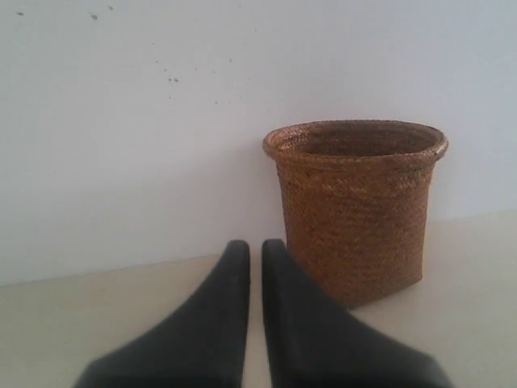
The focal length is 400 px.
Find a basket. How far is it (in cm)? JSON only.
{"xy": [354, 177], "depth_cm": 48.2}
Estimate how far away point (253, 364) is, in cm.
46.9
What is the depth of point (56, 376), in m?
0.47
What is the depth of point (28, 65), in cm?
57.5
